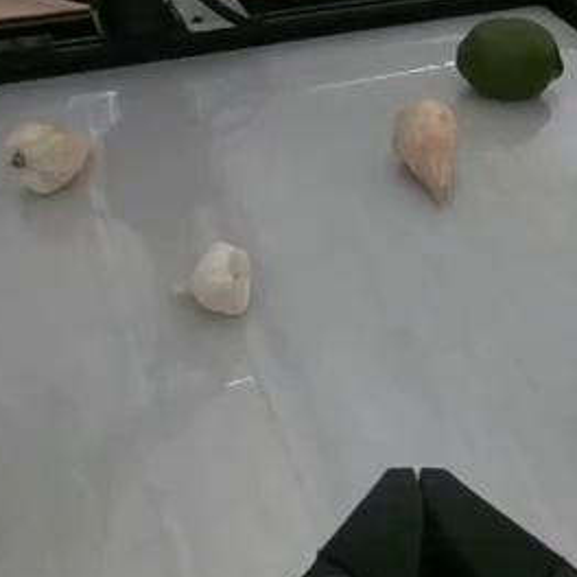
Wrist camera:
[INFO] longest extent of the knobbly whitish garlic bulb near column 427, row 125 (cm): 5.4
[INFO] required jaw opening for the knobbly whitish garlic bulb near column 427, row 125 (cm): 3.7
[INFO] the knobbly whitish garlic bulb near column 427, row 125 camera depth (cm): 43.1
